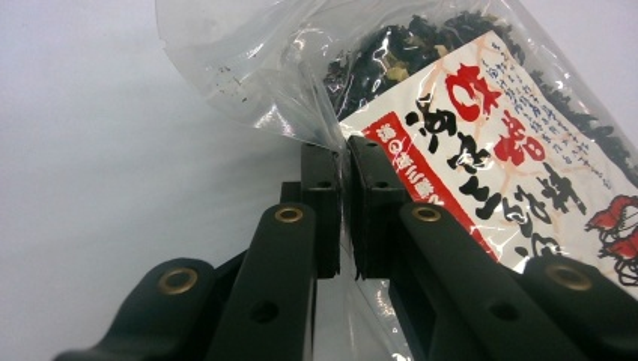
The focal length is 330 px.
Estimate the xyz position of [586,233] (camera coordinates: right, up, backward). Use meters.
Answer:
(0.090, -0.018, -0.109)

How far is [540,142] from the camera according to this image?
4.81 inches

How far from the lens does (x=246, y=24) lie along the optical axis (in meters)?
0.121

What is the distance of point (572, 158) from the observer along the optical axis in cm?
12.4

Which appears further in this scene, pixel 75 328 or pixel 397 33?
pixel 397 33

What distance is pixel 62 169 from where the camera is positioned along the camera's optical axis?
9.4cm

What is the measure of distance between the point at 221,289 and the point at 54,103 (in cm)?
8.5

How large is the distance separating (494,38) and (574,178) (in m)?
0.066

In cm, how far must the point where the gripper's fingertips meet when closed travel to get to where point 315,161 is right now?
1.3

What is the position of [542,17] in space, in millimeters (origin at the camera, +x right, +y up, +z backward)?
(136, 99, -196)

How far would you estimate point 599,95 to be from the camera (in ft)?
0.620

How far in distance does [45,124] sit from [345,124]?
90 mm

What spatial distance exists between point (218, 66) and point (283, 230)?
6.8cm

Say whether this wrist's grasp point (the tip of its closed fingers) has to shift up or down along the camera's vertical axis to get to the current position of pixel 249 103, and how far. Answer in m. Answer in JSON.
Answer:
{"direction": "up", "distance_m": 0.021}

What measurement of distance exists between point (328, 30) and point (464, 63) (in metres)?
0.053

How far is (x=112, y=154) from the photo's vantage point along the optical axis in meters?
0.099

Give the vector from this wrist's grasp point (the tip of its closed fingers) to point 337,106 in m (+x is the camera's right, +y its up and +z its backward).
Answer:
(0.002, 0.020, -0.001)

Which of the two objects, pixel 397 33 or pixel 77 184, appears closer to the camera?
pixel 77 184

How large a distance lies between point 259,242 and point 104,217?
57 mm

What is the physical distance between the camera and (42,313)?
0.085 m

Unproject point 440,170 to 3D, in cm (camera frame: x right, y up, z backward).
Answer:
(3.8, 0.3, -10.4)

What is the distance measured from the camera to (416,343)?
7.2cm

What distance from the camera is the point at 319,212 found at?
8.4 centimetres

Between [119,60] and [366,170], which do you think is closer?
[366,170]

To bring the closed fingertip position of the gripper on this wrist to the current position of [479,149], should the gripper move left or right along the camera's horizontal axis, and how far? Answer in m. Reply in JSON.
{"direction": "right", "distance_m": 0.049}
